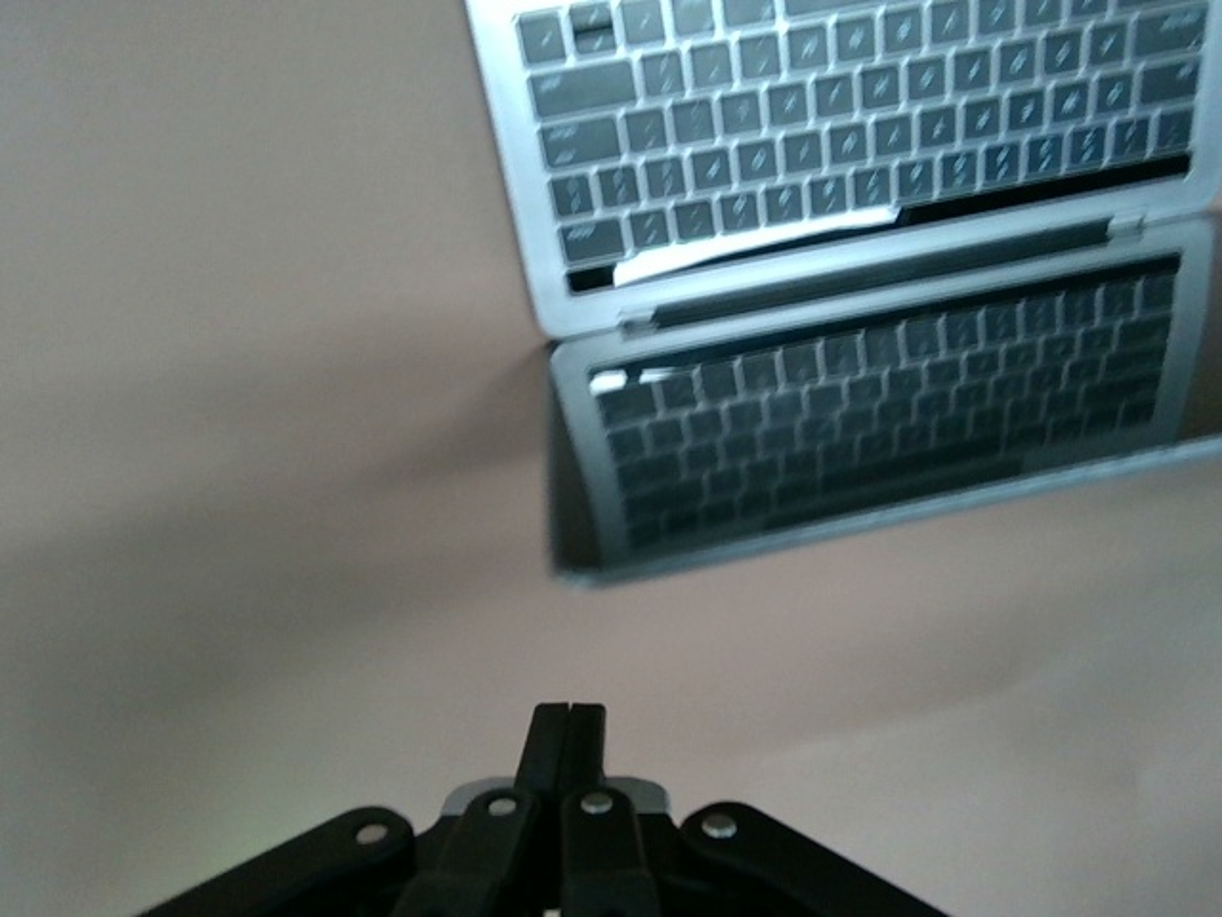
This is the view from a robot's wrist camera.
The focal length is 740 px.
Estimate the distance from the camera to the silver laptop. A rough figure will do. In camera coordinates, the silver laptop has a depth of 0.32 m.
